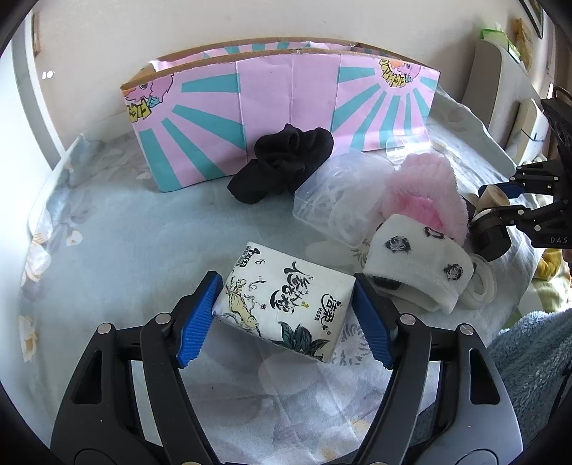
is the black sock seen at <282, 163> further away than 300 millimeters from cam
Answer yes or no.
No.

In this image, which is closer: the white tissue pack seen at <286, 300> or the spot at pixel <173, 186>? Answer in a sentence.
The white tissue pack seen at <286, 300> is closer.

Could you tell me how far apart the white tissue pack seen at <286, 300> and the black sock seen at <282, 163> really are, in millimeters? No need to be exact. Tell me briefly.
Approximately 95 millimeters.

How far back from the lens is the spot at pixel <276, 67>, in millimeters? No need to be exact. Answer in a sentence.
I'd estimate 133 millimeters.

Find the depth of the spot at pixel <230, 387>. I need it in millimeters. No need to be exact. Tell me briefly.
81 millimeters.

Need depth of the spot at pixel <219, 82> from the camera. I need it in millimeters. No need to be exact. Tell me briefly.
About 128 millimeters from the camera.

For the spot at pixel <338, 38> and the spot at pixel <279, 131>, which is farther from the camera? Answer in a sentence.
The spot at pixel <338, 38> is farther.

